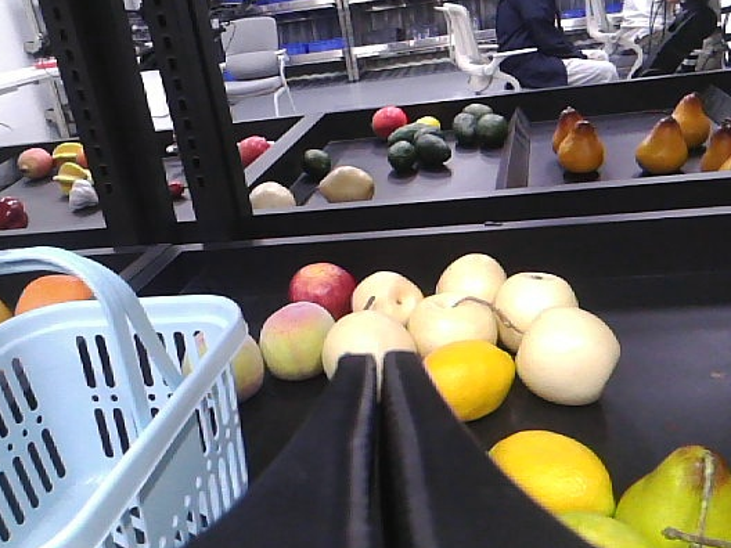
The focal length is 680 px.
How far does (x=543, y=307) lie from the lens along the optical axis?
629 millimetres

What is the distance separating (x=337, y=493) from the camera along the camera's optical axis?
7.6 cm

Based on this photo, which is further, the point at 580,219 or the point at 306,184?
the point at 306,184

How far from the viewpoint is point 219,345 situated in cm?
44.9

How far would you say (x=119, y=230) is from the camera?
93.3 cm

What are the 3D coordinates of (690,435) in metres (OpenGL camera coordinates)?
(0.249, -0.123, -0.535)

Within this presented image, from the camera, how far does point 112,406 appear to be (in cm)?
56.2

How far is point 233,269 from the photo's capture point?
879mm

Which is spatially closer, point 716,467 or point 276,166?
point 716,467

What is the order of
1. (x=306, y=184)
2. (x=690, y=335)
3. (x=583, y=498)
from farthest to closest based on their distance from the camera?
1. (x=306, y=184)
2. (x=690, y=335)
3. (x=583, y=498)

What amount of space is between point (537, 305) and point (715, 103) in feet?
3.231

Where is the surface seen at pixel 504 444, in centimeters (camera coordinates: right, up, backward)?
(9.5, -11.6, -47.7)

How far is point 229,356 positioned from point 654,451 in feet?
1.058

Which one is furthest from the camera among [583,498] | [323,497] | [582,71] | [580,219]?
[582,71]

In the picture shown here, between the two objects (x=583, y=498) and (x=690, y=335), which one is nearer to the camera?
(x=583, y=498)

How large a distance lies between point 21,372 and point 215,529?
53.1 cm

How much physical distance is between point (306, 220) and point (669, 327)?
18.90 inches

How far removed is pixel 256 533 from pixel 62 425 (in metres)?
0.551

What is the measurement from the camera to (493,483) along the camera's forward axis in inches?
3.13

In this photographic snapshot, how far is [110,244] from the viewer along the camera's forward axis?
102.0cm

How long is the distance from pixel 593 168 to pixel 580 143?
5.0 cm

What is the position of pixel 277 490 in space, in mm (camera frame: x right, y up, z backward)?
(-10, -23, -76)

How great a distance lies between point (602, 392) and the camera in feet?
1.961
